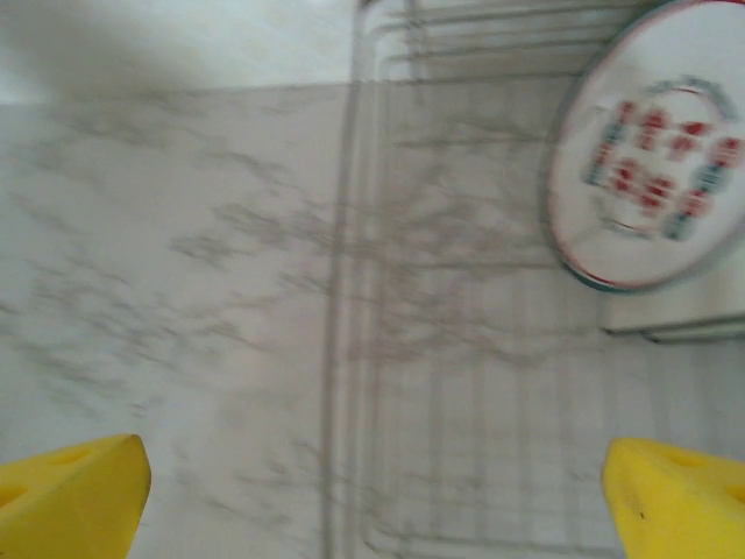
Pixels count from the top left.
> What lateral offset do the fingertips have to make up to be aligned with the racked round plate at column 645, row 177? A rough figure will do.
17 cm to the right
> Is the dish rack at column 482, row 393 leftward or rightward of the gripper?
right
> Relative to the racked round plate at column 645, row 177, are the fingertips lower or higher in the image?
lower
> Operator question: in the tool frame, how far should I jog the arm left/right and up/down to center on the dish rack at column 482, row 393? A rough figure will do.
8 cm to the right and 15 cm down
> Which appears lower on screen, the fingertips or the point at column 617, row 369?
the fingertips
